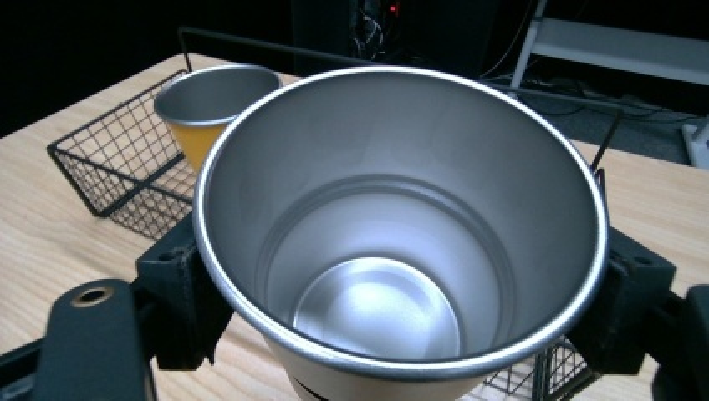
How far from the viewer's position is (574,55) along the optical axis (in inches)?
56.89

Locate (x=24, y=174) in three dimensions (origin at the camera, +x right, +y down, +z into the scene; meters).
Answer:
(-0.333, -0.026, 0.365)

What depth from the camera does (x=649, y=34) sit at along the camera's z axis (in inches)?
50.44

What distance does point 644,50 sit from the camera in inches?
51.83

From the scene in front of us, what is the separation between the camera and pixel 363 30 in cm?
163.9

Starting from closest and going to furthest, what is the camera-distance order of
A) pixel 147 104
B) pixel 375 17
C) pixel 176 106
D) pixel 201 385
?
pixel 201 385 < pixel 176 106 < pixel 147 104 < pixel 375 17

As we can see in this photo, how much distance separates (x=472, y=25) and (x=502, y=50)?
425 millimetres

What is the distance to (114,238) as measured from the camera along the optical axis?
302mm

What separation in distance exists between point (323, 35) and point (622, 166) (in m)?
1.12

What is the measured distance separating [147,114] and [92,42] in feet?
2.52

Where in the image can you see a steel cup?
[400, 226]

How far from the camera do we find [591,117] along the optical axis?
63.06 inches

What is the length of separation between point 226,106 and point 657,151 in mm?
1721

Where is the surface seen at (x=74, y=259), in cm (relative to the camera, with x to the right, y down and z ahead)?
(-22.2, 4.8, 28.7)

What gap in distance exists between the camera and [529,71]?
6.019 ft

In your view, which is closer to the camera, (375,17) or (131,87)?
(131,87)

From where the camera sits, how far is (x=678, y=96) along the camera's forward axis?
1621mm

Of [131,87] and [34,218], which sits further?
[131,87]
